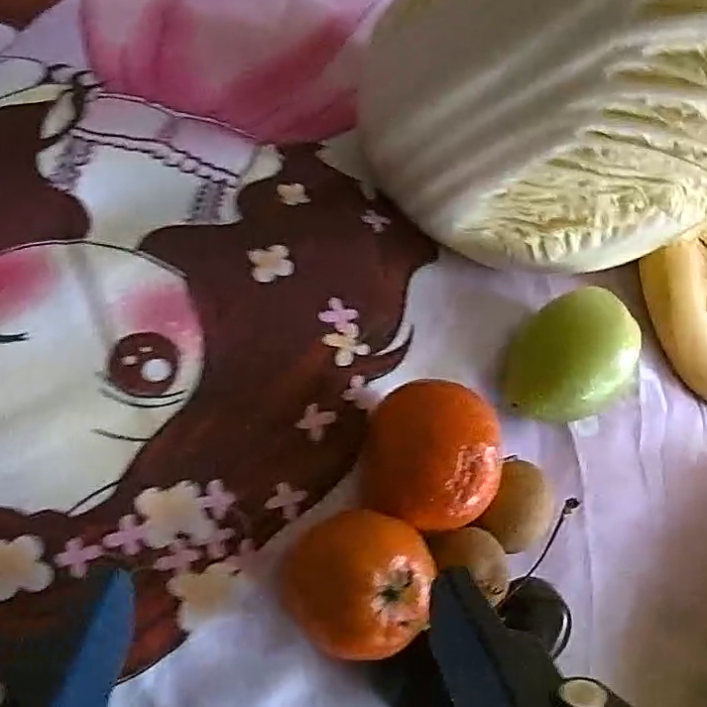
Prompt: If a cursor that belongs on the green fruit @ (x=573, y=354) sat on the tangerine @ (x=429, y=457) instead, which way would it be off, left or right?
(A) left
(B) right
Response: A

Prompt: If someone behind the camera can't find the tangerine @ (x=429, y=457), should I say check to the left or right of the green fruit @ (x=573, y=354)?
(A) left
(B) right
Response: A

